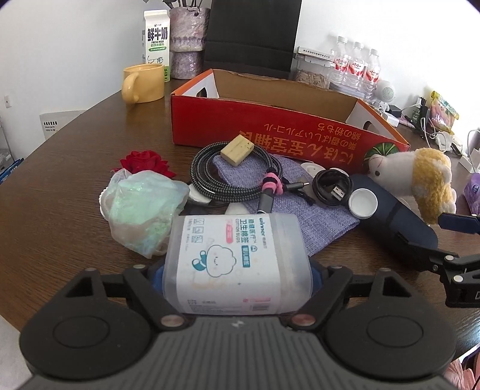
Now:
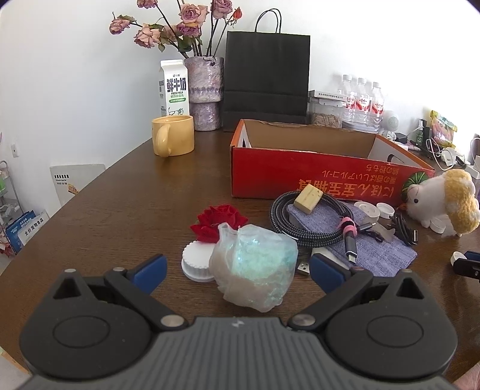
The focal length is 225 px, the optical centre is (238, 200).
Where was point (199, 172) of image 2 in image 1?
[157, 119]
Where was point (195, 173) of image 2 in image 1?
[153, 120]
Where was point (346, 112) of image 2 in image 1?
[337, 73]
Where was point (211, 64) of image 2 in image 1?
[195, 14]
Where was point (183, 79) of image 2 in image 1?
[165, 29]
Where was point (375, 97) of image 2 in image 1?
[372, 65]
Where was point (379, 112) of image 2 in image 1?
[373, 80]
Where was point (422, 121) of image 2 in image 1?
[421, 99]
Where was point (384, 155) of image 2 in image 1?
[361, 121]
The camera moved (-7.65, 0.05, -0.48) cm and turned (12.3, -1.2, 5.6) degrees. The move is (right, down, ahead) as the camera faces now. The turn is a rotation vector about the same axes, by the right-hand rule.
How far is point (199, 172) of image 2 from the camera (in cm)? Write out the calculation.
Same point in image 1: (157, 119)
Lens distortion: too large to triangulate
Estimated depth: about 38.4 cm
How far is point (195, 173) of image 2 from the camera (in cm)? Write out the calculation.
Same point in image 1: (153, 120)
Lens distortion: too large to triangulate
Estimated depth: about 38.0 cm
